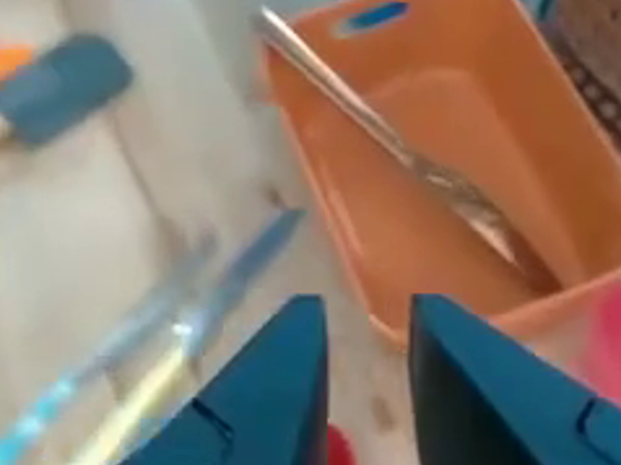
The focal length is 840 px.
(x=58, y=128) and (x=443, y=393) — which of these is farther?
(x=58, y=128)

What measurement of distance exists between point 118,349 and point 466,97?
0.257 meters

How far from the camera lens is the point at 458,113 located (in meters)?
0.519

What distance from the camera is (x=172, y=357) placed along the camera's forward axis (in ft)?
1.536

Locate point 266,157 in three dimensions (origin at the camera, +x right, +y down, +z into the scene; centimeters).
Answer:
(-2.7, -4.7, 52.6)

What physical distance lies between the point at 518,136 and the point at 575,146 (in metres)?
0.063

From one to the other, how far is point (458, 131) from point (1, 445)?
0.315m

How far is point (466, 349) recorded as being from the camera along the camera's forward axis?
9.0cm

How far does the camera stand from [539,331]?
436mm

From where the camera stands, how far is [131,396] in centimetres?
46.3

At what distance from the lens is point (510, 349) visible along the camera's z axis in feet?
0.295

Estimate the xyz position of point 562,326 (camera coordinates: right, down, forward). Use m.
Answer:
(0.134, 0.049, 0.454)

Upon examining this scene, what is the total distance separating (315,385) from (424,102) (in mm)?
459

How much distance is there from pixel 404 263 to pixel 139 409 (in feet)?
0.542

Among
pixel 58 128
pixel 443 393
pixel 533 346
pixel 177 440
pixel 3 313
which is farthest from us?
pixel 58 128

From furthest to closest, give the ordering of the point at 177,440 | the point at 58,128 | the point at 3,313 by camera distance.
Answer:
1. the point at 58,128
2. the point at 3,313
3. the point at 177,440

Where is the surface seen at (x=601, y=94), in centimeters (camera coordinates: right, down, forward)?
(14.9, -7.1, 43.1)

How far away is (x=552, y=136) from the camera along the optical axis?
1.512 ft

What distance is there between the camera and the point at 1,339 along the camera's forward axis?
489 mm

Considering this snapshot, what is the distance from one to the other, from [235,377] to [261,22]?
40.1 cm

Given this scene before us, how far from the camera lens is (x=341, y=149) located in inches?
20.23

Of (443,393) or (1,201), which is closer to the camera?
(443,393)
